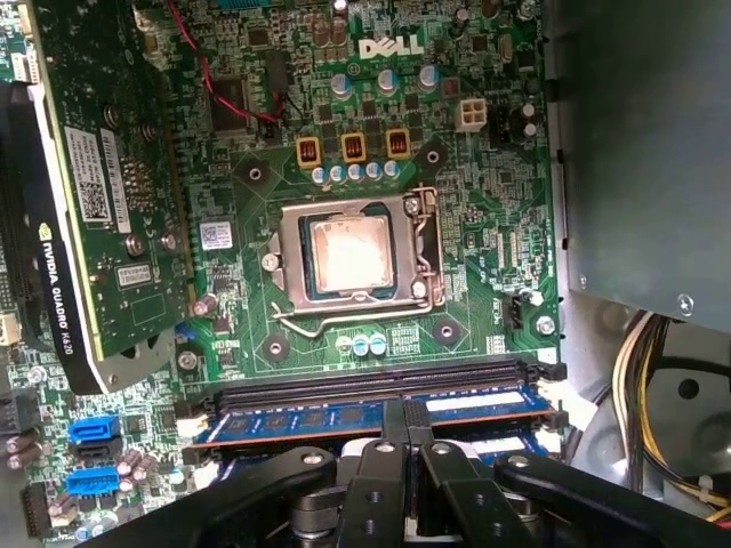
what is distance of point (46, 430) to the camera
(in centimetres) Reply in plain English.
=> Point (46, 430) sits 20.1 centimetres from the camera.
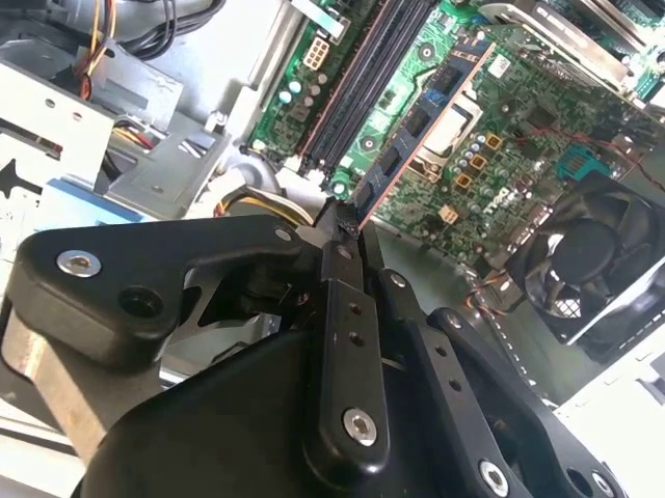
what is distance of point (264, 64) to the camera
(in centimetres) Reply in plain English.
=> Point (264, 64) sits 30.2 centimetres from the camera.
